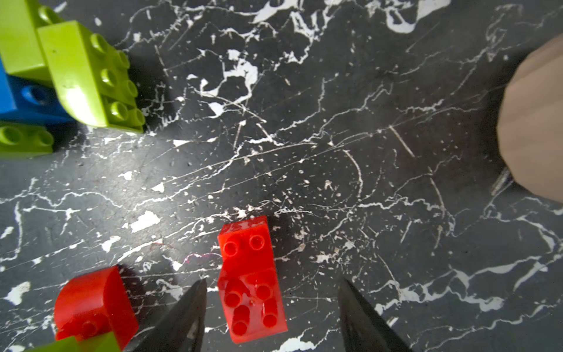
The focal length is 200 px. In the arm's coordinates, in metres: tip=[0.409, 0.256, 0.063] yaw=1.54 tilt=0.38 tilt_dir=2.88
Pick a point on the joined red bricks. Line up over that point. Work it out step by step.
Joined red bricks: pixel (251, 280)
Spot straight below the gripper: (272, 274)
Gap right in the picture ≈ -0.011 m
Gap up in the picture ≈ -0.003 m
Picture right, in the arm's axes = (cos(yaw), sin(yaw)) = (cos(1.54), sin(1.54)) = (0.031, 1.000)
Picture up, in the arm's axes = (-sin(yaw), cos(yaw)) = (-1.000, 0.031)
Move = gap right × picture right + gap up × picture up = -0.011 × (0.031, 1.000) + (-0.003) × (-1.000, 0.031) = (0.003, -0.011) m
Target = tip + move = (0.409, 0.256) + (0.003, -0.011) = (0.412, 0.245) m
Distance to move = √(0.003² + (-0.011)²) = 0.011 m
Lined up to begin with (within 0.02 m)? 0.011 < 0.02, so yes
